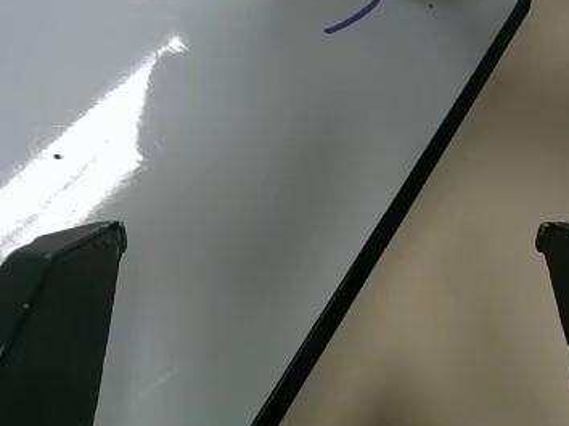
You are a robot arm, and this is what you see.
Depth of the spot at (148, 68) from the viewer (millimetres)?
140 millimetres

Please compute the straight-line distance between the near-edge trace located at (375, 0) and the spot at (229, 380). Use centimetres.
10.7 centimetres

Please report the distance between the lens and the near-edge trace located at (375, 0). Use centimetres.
16.9 centimetres

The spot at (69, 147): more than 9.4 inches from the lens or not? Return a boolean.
false

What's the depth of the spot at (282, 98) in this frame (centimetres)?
14.9 centimetres

